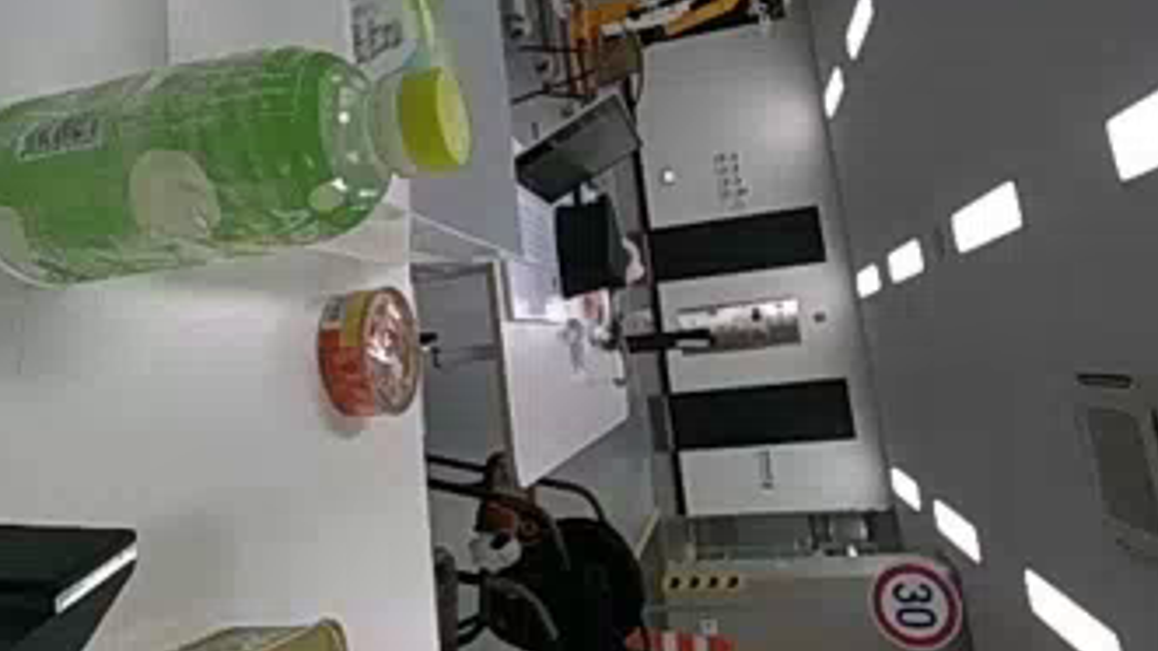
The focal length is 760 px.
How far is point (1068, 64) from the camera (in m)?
3.576
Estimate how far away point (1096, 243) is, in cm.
353.1
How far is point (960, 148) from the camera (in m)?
5.038
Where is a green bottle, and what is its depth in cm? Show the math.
Location: (197, 162)
Edges: (200, 65), (236, 258)
Apparent span = √((236 - 200)² + (258 - 65)²) = 196 px
Physical span ≈ 5.8 cm
Depth = focal length · physical span / apparent span = 760 · 5.8 / 196 = 22.5 cm
